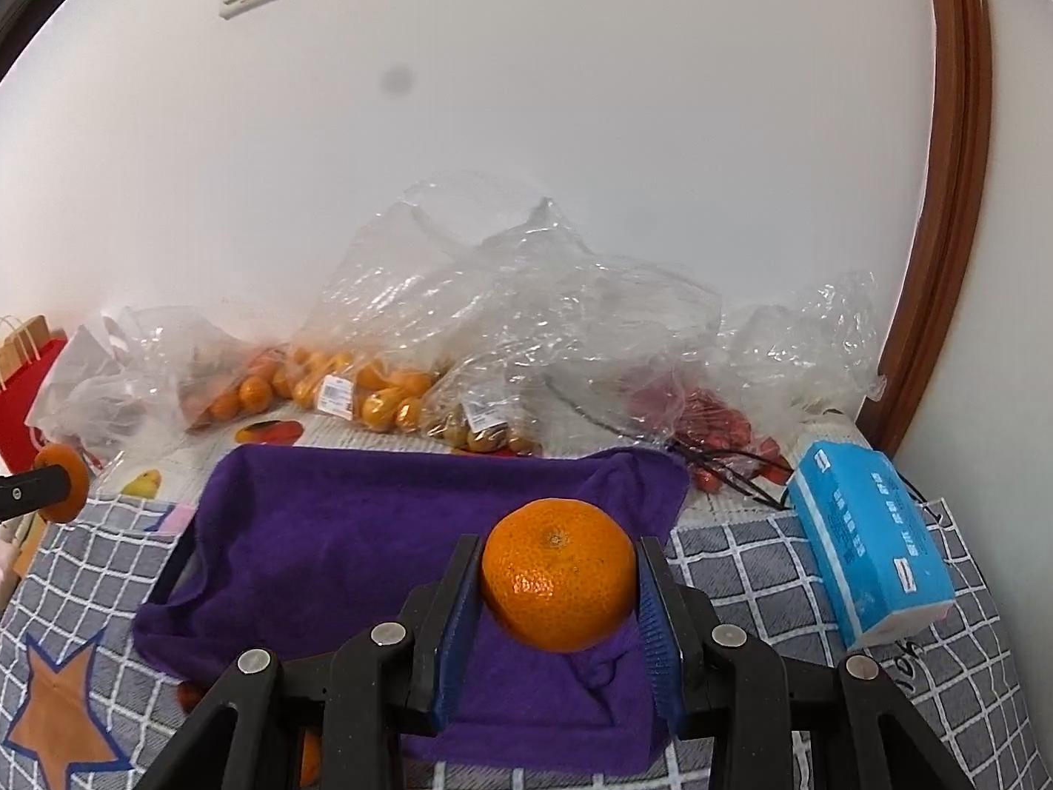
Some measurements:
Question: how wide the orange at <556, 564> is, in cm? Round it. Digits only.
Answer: 4

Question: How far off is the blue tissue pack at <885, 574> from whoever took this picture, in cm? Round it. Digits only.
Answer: 22

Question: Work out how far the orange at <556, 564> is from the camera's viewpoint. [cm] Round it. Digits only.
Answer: 10

